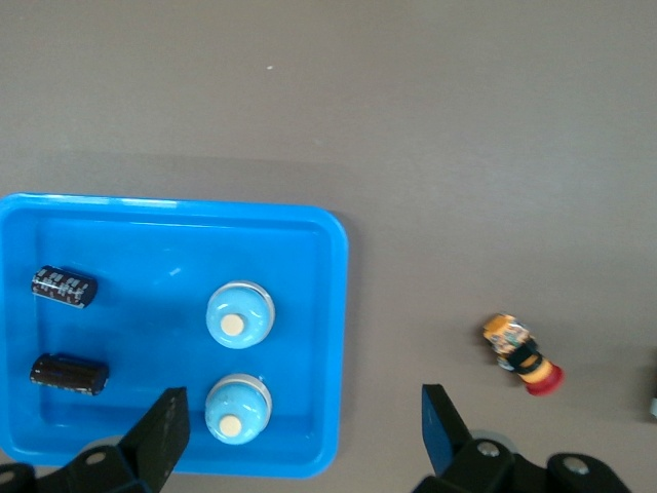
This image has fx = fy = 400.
> Give me the range from the camera to point (102, 270). [mm] Just the number.
392
> Could you estimate how far point (260, 47) is from the camera? [mm] Just the number.
370
> How much distance lies between point (90, 443) and point (46, 161), point to point? [mm] Just the number.
282
> What's the camera depth reading for point (90, 443)? [mm] Just the number.
394
> What's the depth to point (355, 298)? [mm] Just the number.
395
> Depth to point (545, 42), please. [mm] Just the number.
368
